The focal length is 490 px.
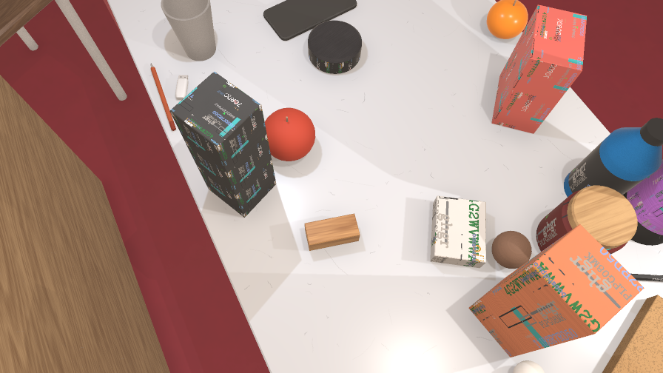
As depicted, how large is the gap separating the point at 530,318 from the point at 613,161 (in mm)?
232

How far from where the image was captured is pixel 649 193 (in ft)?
1.986

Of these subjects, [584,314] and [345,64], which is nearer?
[584,314]

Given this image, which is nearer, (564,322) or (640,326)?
(564,322)

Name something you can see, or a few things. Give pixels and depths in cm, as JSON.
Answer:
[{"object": "box", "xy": [459, 232], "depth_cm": 63.8}, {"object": "pen", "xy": [163, 98], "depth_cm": 74.0}, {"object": "ball", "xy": [511, 249], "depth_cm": 61.0}]

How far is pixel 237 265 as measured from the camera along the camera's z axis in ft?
2.104

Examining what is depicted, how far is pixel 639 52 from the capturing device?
5.490 ft

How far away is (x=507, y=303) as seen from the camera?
52.2 cm

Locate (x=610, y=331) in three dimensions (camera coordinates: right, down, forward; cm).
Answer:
(35.4, 18.4, 61.6)

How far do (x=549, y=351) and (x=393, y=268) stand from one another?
0.709 feet

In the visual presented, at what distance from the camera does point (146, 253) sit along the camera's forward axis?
4.385 feet

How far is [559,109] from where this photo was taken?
0.757 meters

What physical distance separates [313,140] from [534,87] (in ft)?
0.999

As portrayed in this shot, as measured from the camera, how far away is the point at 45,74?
1.578 metres

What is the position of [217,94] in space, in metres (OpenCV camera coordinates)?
(-0.121, -0.098, 0.516)

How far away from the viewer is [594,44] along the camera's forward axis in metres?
1.684

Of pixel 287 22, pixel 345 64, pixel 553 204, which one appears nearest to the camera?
pixel 553 204

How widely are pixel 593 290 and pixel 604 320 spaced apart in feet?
0.087
